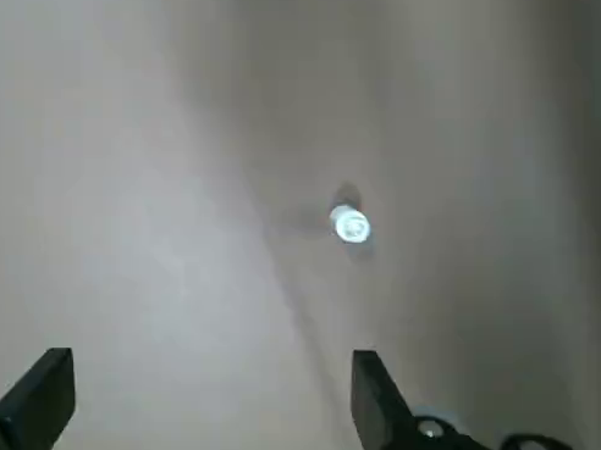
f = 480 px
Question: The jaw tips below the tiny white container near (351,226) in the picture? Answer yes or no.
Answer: yes

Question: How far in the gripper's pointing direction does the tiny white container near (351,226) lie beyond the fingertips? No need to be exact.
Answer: approximately 13in

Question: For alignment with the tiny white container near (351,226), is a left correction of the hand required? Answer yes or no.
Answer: no

